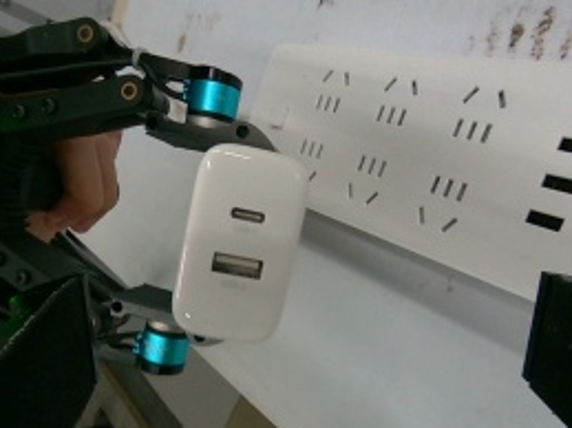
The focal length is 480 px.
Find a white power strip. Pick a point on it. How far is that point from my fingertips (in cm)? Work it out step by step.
Where the fingertips would meet: at (295, 292), depth ≈ 11.2 cm
White power strip: at (498, 166), depth ≈ 18.9 cm
Ahead = object depth − fingertip depth = 18.9 − 11.2 = 7.7 cm
Right of the fingertips ≈ 8.6 cm
Down from the fingertips ≈ -4.5 cm
Straight-line distance = √(ahead² + right² + down²) = √(7.7² + 8.6² + (-4.5)²) = 12.4 cm
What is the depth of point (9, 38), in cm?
14.3
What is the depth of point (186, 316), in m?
0.116
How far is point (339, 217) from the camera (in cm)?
24.3
